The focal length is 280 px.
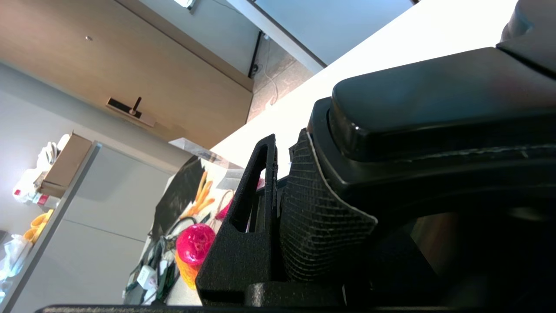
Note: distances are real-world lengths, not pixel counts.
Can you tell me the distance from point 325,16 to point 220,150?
1293mm

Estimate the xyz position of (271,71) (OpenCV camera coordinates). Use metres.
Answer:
(-0.074, -0.963, 3.019)

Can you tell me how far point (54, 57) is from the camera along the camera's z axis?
1.950 m

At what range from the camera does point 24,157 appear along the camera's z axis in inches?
70.43

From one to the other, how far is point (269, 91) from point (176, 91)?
0.909m

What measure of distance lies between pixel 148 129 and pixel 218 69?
3.510 feet

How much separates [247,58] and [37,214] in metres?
2.663

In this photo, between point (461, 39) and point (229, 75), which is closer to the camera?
point (461, 39)

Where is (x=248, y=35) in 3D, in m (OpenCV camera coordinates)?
(-0.401, -1.654, 3.695)

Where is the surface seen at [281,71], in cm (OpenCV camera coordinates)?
(3.2, -91.1, 284.3)

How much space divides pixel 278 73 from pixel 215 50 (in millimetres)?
855

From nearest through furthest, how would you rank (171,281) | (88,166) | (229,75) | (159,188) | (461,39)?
(461,39) → (171,281) → (88,166) → (159,188) → (229,75)

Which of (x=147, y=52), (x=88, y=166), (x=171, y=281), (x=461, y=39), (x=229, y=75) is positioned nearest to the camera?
(x=461, y=39)

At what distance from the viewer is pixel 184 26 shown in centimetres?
298.0

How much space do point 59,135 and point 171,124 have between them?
789 mm

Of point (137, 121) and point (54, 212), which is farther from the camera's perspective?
point (137, 121)

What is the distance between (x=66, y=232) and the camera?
1.601m

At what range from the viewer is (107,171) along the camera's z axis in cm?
184.1

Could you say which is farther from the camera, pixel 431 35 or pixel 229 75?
pixel 229 75

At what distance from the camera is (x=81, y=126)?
2044 millimetres

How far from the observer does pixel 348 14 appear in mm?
1647

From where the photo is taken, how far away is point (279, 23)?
1.759 metres

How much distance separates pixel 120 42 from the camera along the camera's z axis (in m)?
2.295
